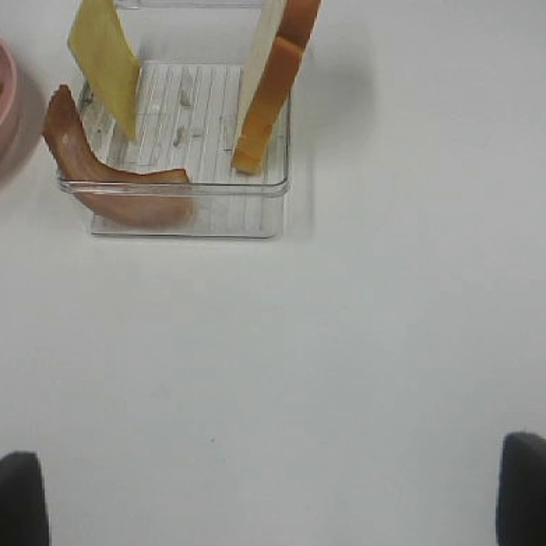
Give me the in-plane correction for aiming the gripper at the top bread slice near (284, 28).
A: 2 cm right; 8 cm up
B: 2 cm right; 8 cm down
A
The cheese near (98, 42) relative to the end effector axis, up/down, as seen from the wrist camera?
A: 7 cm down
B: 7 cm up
B
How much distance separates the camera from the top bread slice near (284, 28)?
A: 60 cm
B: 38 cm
B
